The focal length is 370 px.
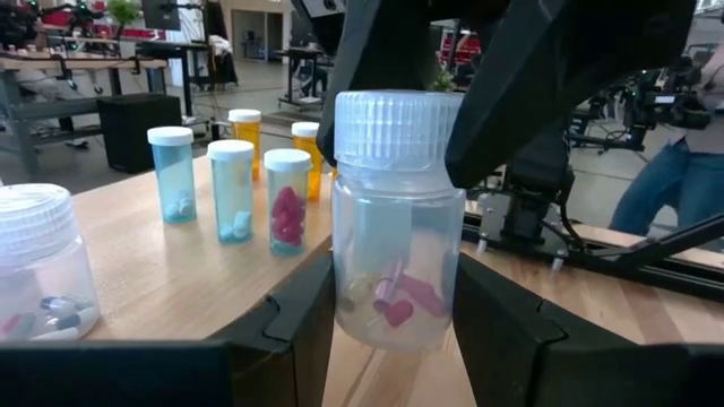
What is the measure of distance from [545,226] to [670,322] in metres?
0.183

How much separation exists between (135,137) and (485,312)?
11.105 feet

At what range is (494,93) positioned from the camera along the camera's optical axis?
7.6cm

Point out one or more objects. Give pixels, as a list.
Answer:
- squat clear jar [33,277]
- clear plastic bottle [395,226]

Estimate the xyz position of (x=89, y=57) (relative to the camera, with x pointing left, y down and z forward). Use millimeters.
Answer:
(2206, -1202, 2913)

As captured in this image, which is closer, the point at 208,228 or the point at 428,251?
the point at 428,251

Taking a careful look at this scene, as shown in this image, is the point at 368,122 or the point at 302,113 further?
the point at 302,113

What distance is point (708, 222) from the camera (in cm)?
46.3

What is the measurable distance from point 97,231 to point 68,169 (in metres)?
3.375

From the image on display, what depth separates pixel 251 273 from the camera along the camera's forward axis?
0.207m

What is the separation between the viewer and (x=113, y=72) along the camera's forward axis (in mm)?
3497

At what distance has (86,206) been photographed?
0.262 metres

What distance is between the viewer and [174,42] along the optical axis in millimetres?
3694

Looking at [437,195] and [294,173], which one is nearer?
[437,195]

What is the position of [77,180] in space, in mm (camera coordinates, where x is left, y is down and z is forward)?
(2110, -192, 2667)

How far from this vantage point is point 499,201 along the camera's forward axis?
2.172 ft

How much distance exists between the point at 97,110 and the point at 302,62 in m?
3.160

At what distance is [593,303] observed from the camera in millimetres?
457
